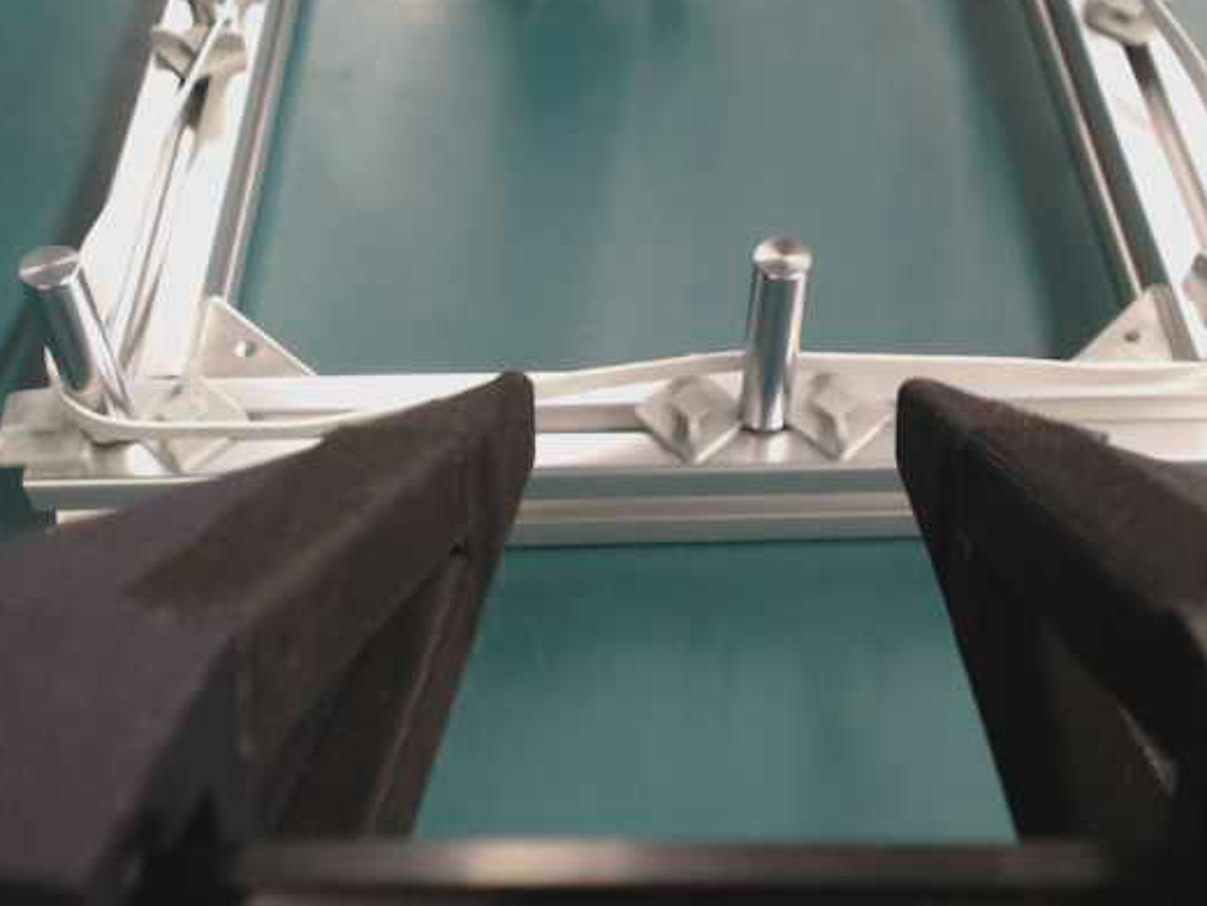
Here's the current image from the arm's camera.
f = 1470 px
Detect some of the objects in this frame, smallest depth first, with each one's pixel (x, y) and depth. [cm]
1. silver metal peg: [56, 288]; 29.4 cm
2. silver metal peg: [781, 267]; 30.5 cm

